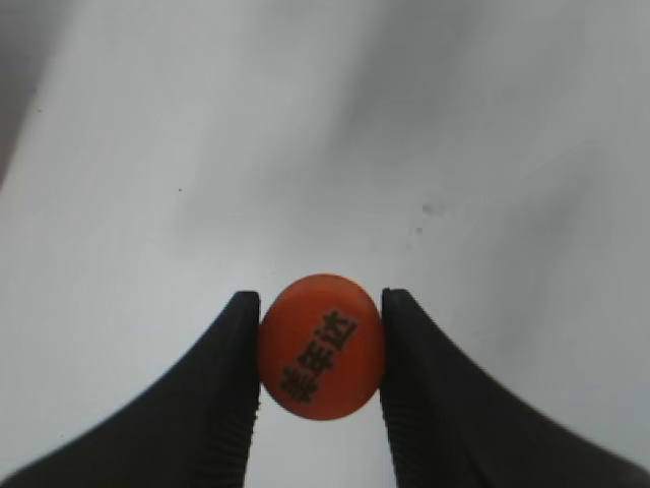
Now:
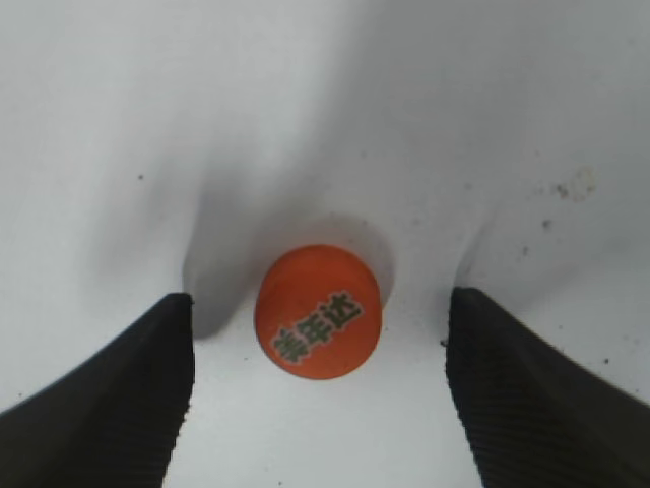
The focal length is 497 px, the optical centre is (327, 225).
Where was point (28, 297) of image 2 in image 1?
[86, 272]
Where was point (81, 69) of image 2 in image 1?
[145, 125]
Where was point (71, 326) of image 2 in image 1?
[113, 294]
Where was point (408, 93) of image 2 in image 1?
[342, 147]
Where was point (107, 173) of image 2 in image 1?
[153, 189]
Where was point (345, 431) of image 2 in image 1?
hidden
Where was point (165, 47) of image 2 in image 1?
[199, 114]
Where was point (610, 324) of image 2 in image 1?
[467, 295]
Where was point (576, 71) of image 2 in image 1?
[435, 140]
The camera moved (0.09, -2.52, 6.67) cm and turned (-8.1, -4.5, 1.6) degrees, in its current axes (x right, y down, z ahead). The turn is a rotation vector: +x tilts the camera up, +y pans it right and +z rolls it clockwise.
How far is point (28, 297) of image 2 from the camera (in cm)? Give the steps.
In image 1: (86, 272)
Lens distortion: small
With the camera's turn undone = (86, 272) rotated by (8.1, 4.5, -1.6) degrees = (134, 207)
Parallax in x = 134 - 28 = 106 px
Pixels from centre = 134 - 327 = -193 px
Depth = (focal length * move right - pixels from centre * move ahead) / parallax = (497 * 0.09 - (-193) * 6.67) / 106 = (44.73 - (-1287.31)) / 106 = 1332.04 / 106 = 12.6 cm
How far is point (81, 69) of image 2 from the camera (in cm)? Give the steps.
In image 1: (145, 125)
Lens distortion: small
With the camera's turn undone = (145, 125) rotated by (8.1, 4.5, -1.6) degrees = (178, 58)
Parallax in x = 178 - 81 = 97 px
Pixels from centre = 178 - 327 = -149 px
Depth = (focal length * move right - pixels from centre * move ahead) / parallax = (497 * 0.09 - (-149) * 6.67) / 97 = (44.73 - (-993.83)) / 97 = 1038.56 / 97 = 10.7 cm
